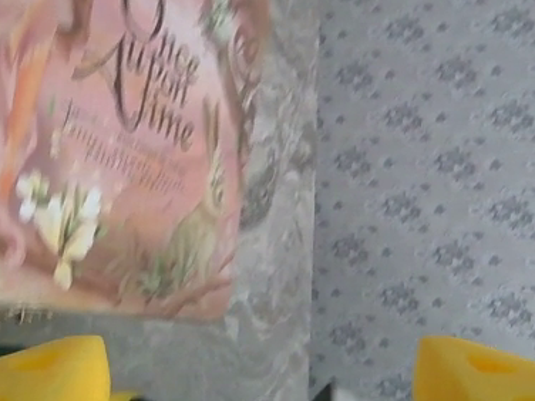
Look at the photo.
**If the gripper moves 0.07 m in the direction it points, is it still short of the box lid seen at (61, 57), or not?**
yes

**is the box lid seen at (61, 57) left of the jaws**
yes

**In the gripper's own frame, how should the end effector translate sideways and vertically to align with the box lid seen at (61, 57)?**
left by 0.059 m / up by 0.027 m

